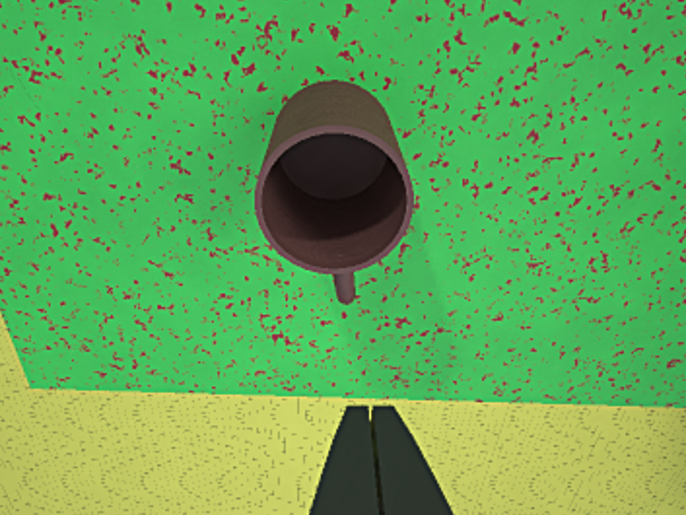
Q1. Exercise: find the lateral displacement from the fingertips to the mug near <333, 183>. Give it in centimetres.
A1. left by 0.9

Q2. How far apart sideways are the gripper tips and the spot at pixel <49, 35>, and in what direction? Give it in centimetres.
A2. left by 15.2

Q3. Right or left: which way to slide the gripper toward the spot at pixel <461, 212>?
A3. right

Q4. How far in the gripper's pointing direction does the mug near <333, 183> lie beyond the fingertips? Give it in centimetres. Just the number.
A4. 19.2

Q5. Work out how far the spot at pixel <49, 35> is from the camera's viewpoint. Give it in centimetres. Just the number.
A5. 25.9

Q6. From the tips of the fingers, how far forward along the approach axis is the spot at pixel <461, 212>? Give it in centimetres. Just the number.
A6. 19.6

